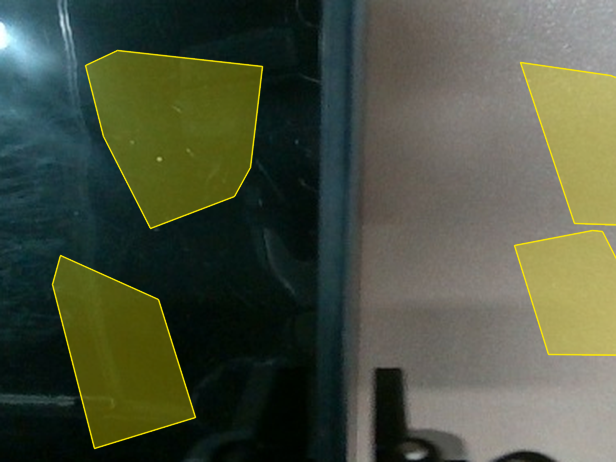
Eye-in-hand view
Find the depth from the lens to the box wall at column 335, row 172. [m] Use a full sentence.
Seen from the camera, the box wall at column 335, row 172 lies at a depth of 0.10 metres.
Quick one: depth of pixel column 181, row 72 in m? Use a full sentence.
The range from the camera to pixel column 181, row 72 is 0.18 metres.
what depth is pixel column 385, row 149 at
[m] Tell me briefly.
Pixel column 385, row 149 sits 0.18 metres from the camera.
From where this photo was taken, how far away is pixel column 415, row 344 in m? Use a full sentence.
The image puts pixel column 415, row 344 at a depth of 0.20 metres.
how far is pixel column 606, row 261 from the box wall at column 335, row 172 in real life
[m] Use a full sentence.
A straight line from the box wall at column 335, row 172 to pixel column 606, row 261 would be 0.12 metres long.
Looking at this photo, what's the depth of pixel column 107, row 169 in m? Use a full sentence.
From where the picture was taken, pixel column 107, row 169 is about 0.19 metres away.
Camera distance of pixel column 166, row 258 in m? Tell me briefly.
Pixel column 166, row 258 sits 0.20 metres from the camera.
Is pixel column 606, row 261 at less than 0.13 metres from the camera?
no
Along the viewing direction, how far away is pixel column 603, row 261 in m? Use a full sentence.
The camera is separated from pixel column 603, row 261 by 0.18 metres.
